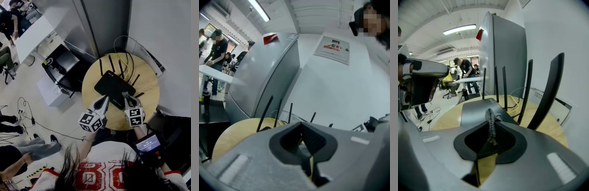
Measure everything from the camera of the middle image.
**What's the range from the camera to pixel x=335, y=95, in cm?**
Pixel x=335, y=95 sits about 45.7cm away.

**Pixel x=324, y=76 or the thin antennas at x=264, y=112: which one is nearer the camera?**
the thin antennas at x=264, y=112

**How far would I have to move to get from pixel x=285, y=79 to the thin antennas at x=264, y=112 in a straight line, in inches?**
Looks like 18.4in.

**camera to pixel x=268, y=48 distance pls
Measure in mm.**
Around 376mm.

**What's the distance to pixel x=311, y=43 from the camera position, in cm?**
About 87.1cm from the camera.

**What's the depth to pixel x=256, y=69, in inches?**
Approximately 14.6in.

